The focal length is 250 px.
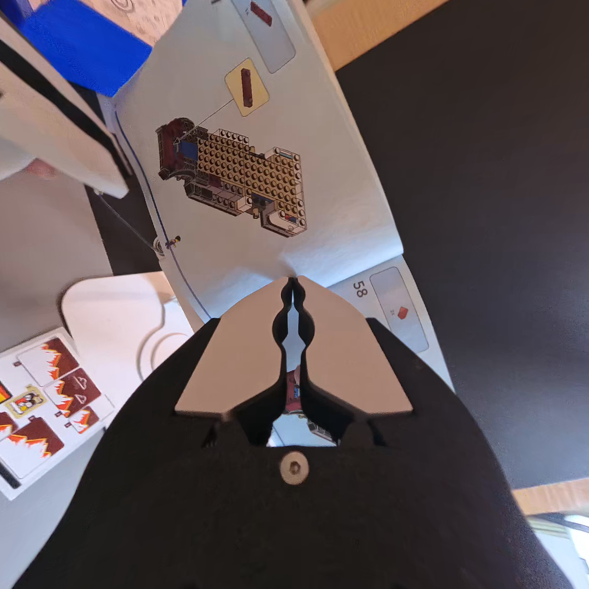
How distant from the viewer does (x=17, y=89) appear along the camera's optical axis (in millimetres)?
96

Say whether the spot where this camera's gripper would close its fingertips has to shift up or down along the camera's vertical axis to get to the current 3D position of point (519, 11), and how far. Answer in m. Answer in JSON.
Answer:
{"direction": "up", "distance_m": 0.120}

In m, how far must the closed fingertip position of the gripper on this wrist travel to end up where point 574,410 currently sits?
0.19

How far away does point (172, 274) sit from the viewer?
156 mm

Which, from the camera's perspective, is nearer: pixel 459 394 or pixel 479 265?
pixel 479 265

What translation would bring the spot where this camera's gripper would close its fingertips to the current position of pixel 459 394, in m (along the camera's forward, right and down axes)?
(0.016, 0.107, 0.073)

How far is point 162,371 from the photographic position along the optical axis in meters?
0.07

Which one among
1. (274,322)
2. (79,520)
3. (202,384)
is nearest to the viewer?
(79,520)

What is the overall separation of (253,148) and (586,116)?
0.534 ft

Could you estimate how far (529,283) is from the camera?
138 millimetres

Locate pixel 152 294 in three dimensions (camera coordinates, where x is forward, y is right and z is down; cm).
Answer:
(30.2, -17.4, 0.0)

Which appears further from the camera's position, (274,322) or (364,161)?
(364,161)

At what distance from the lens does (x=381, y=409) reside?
0.211 ft

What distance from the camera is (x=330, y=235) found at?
134 millimetres

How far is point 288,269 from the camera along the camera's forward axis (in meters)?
0.14

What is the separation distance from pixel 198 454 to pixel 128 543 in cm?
1.5

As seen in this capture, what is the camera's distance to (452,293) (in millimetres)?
145

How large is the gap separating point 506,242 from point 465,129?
0.207 feet

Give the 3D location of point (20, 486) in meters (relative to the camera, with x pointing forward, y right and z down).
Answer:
(0.183, -0.203, 0.142)

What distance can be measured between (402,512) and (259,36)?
0.630 ft

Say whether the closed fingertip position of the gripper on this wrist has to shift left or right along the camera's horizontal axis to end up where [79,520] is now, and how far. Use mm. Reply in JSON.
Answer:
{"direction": "left", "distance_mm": 39}

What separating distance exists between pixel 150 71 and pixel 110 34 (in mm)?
210

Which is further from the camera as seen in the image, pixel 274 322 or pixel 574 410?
pixel 574 410

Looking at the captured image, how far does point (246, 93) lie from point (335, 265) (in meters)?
0.10

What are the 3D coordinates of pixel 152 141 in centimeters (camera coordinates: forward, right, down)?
(15.0, -8.6, -9.3)

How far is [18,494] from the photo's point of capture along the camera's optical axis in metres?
0.18

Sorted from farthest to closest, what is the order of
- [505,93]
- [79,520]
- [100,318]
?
1. [100,318]
2. [505,93]
3. [79,520]
